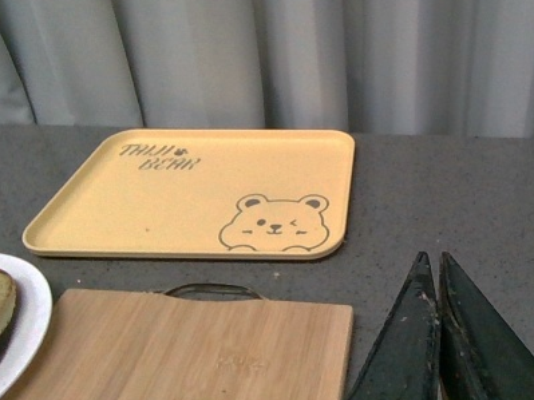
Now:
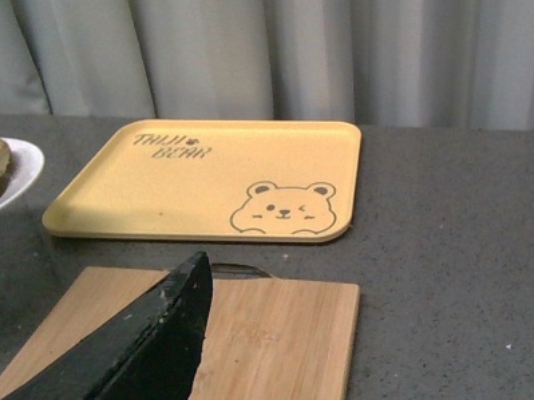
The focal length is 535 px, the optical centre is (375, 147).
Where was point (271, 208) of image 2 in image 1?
[261, 222]
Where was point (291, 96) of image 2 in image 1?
[282, 104]
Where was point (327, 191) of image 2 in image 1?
[319, 204]
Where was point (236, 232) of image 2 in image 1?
[225, 249]
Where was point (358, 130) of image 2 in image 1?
[351, 139]
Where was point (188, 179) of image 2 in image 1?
[175, 192]
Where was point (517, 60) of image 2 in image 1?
[514, 66]
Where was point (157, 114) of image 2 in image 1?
[144, 123]
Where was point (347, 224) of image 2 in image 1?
[340, 239]
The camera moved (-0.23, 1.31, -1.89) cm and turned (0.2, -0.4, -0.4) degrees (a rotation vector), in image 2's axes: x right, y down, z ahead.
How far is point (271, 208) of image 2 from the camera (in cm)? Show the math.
Same point in image 1: (261, 222)
Lens distortion: small
Corrected for the turn = (261, 222) rotated by (-0.2, 0.4, 0.4) degrees = (264, 223)
Disparity in y = 223 − 208 = 15 px
Pixels from centre = 223 − 147 = 76 px
Depth = (focal length × move down − pixels from centre × move ahead) ÷ disparity = (535 × 1.31 − 76 × (-1.89)) ÷ 15 = (700.85 − (-143.64)) ÷ 15 = 844.49 ÷ 15 = 56.3 cm
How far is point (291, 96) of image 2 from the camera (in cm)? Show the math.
Same point in image 1: (282, 104)
Lens distortion: small
Corrected for the turn = (282, 104) rotated by (-0.2, 0.4, 0.4) degrees = (286, 105)
Disparity in y = 105 − 96 = 9 px, too small to triangulate
Estimated depth ≈ 73.1 cm
